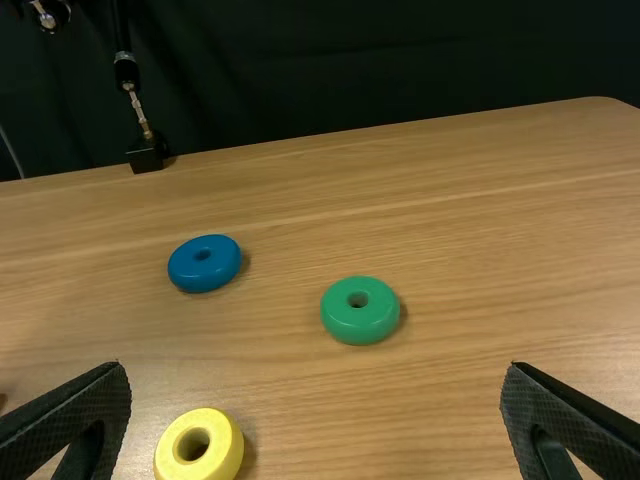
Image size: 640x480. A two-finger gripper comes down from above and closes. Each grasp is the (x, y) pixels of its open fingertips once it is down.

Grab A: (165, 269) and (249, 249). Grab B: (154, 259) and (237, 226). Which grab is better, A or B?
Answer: A

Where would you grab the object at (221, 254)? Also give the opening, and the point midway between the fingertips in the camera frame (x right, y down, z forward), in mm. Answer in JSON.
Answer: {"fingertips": [[159, 285], [251, 251]], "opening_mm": 88, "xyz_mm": [-100, 24, 363]}

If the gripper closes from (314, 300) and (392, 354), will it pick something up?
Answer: Yes

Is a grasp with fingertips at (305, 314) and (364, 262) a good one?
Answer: No

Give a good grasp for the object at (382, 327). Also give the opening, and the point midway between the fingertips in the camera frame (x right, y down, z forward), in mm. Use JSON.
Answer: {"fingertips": [[307, 320], [413, 313]], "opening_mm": 79, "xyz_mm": [34, 56, 291]}

